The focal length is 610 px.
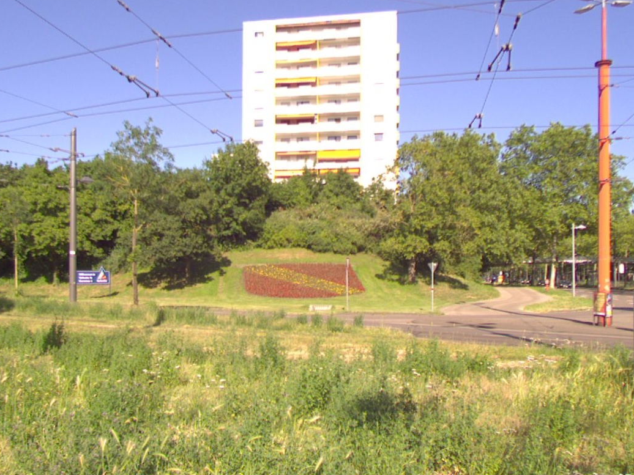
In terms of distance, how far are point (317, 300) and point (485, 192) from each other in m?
38.6

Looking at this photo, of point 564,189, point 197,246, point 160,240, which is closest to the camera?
point 197,246

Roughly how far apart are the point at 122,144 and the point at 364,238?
105ft

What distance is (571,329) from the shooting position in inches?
889

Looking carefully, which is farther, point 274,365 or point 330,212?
point 330,212

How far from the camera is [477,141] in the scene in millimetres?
76128

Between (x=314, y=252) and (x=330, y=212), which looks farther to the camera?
(x=330, y=212)

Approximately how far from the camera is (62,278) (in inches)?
2170

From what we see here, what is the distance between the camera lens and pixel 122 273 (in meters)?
53.1

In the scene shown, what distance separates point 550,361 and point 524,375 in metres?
1.98

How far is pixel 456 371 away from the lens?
8.45m

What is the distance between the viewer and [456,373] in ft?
27.7

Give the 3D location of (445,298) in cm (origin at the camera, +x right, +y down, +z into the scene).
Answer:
(967, 451, 4696)

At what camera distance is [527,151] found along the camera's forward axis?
7707 centimetres

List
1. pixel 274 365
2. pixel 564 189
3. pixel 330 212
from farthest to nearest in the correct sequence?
1. pixel 564 189
2. pixel 330 212
3. pixel 274 365

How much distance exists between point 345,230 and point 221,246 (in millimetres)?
11103

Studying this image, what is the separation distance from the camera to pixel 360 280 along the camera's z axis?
48279 millimetres

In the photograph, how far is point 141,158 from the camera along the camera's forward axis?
80.7 feet

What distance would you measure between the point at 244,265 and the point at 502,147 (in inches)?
1594

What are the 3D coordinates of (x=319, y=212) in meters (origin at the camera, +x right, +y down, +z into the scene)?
(0.18, -2.26, 56.93)

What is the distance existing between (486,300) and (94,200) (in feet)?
115

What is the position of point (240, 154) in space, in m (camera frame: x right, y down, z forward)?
(-6.69, -6.90, 52.78)
